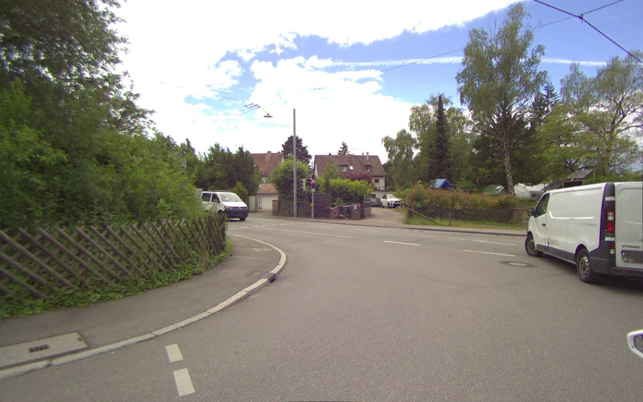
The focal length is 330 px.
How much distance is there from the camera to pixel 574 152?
32449mm

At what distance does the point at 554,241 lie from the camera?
808cm

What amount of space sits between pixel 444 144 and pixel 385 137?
28.7 ft

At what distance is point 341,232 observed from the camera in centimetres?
1491

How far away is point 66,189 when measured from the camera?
5678mm

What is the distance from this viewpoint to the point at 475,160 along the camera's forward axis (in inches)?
1270

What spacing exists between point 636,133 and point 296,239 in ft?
154

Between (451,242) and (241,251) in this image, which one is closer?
(241,251)

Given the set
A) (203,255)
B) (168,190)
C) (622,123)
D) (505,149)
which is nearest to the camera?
(203,255)

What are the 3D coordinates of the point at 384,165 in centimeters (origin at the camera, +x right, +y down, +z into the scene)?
(1390, -837, 7521)

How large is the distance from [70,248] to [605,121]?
4403 cm

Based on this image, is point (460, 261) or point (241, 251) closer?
point (460, 261)

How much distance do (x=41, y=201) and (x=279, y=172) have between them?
22450 millimetres

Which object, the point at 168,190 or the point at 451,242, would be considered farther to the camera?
the point at 451,242

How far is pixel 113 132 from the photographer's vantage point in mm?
11703

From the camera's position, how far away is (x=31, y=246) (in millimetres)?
4750

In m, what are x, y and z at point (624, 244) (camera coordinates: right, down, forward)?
(5.16, 0.68, 5.68)

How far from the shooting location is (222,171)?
1455 inches

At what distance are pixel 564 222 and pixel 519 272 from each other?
154cm

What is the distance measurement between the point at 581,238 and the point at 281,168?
23.3 m

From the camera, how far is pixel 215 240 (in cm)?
820

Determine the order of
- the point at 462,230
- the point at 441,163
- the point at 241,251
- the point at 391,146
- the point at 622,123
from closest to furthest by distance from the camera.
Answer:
the point at 241,251
the point at 462,230
the point at 622,123
the point at 441,163
the point at 391,146

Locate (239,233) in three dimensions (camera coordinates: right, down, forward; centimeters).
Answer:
(-351, 121, 1364)
